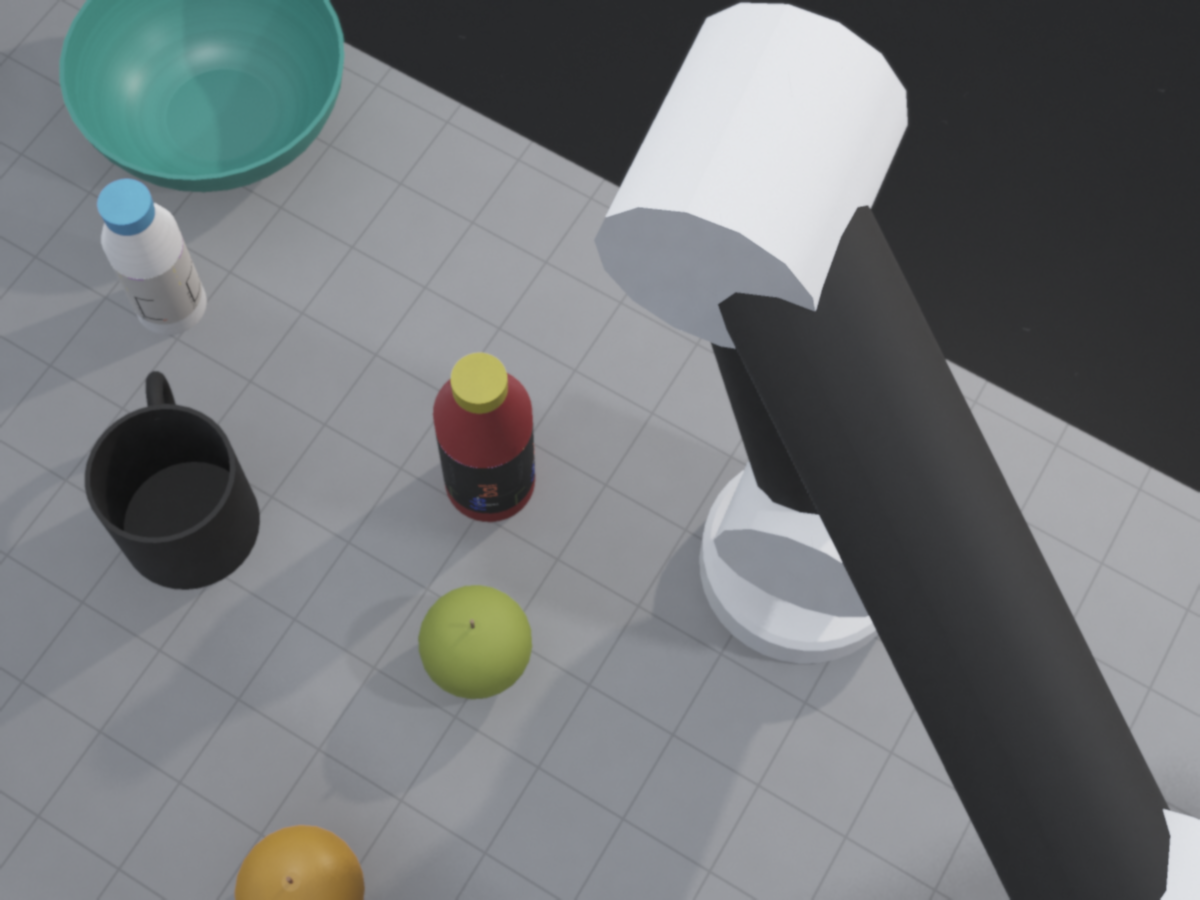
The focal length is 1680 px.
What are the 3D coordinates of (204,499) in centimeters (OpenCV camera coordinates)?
(-24.0, 3.0, 101.7)

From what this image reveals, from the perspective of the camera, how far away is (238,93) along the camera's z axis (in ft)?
3.71

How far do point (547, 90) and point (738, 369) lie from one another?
144.6cm

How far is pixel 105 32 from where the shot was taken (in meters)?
1.10

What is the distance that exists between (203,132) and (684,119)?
1.881 ft

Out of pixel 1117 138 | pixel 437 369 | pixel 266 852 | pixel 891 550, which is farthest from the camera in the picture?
pixel 1117 138

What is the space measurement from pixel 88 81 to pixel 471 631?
457mm

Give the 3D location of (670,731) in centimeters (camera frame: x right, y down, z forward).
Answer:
(4.1, 16.3, 97.2)

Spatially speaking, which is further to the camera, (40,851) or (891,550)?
(40,851)

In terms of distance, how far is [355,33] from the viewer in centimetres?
214.6

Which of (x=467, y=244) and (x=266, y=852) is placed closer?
(x=266, y=852)

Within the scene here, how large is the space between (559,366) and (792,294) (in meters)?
0.44

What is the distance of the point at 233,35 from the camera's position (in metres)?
1.14

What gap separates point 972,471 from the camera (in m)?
0.64

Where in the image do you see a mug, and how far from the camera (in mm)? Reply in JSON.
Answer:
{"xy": [172, 492], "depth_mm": 1019}

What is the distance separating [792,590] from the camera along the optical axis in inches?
35.61

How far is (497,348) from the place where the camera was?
1.06m

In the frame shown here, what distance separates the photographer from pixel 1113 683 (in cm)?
98.8
